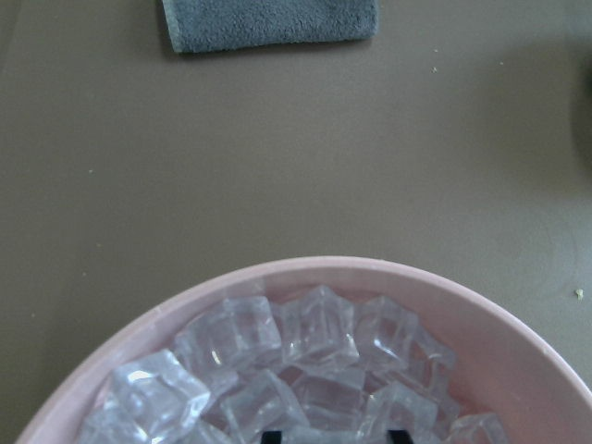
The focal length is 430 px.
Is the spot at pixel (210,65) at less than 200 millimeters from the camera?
nope
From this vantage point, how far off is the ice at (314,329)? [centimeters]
15.6 centimeters
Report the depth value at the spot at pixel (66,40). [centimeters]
23.9 centimeters
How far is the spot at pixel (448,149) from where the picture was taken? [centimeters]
25.8 centimeters
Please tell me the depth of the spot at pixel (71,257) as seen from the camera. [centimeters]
21.6 centimeters
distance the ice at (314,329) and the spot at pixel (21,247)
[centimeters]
15.8 centimeters
